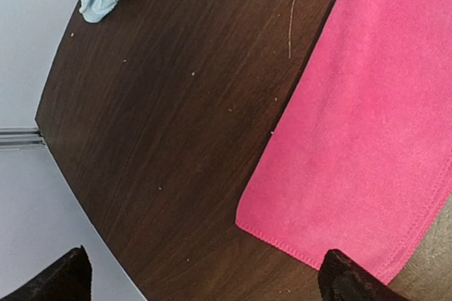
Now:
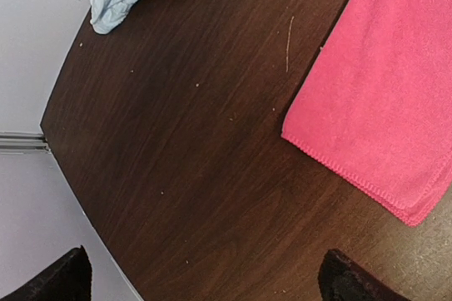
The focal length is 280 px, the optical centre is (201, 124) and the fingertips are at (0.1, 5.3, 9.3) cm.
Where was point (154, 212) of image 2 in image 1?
[152, 208]
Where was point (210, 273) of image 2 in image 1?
[212, 272]
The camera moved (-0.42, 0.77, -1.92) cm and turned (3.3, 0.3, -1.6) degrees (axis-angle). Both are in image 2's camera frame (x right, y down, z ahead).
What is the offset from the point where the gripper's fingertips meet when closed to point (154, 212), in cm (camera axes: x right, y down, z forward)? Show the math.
Match in image 1: (152, 208)
Lens distortion: small
With the camera's turn undone = (152, 208) rotated by (-3.3, -0.3, 1.6) degrees = (147, 225)
Disparity in y = 225 - 212 = 13 px
Pixels from centre = 225 - 124 = 101 px
Depth = (focal length * move down - pixels from centre * move ahead) / disparity = (280 * 0.77 - 101 * (-1.92)) / 13 = (215.6 - (-193.92)) / 13 = 409.52 / 13 = 31.5 cm
Right of the camera ≈ -5.6 cm
Down from the camera ≈ 10.3 cm
From the fingertips = (right, down, depth) - fingertips = (-5.6, 10.3, 31.5) - (0.1, 5.3, 9.3) = (-5.7, 5.0, 22.2) cm
Would the fingertips close on that exact spot? no
